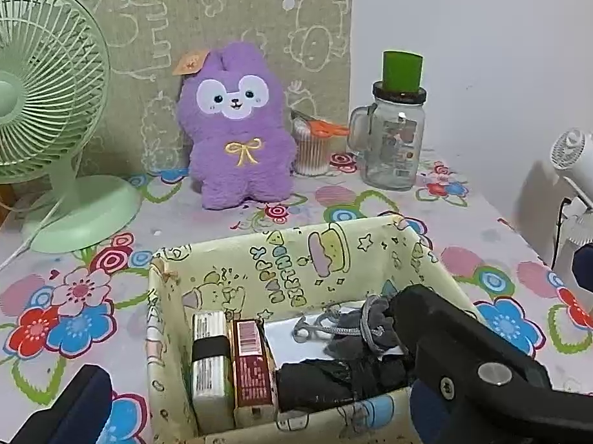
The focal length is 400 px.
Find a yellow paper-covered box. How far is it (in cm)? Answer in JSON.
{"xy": [287, 273], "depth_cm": 30.5}
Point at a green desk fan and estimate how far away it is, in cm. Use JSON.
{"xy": [8, 81], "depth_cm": 27.6}
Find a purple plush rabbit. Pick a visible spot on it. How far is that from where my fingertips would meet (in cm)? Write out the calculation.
Where the fingertips would meet: at (257, 363), depth ≈ 13.1 cm
Purple plush rabbit: at (230, 104), depth ≈ 46.2 cm
Forward = object depth - fingertip depth = 46.2 - 13.1 = 33.1 cm
Right of the fingertips ≈ -3.4 cm
Down from the fingertips ≈ -22.6 cm
Distance = sqrt(forward^2 + right^2 + down^2) = sqrt(33.1^2 + (-3.4)^2 + (-22.6)^2) = 40.2 cm
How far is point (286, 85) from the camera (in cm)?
55.1
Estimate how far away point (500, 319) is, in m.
0.33
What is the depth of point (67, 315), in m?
0.36
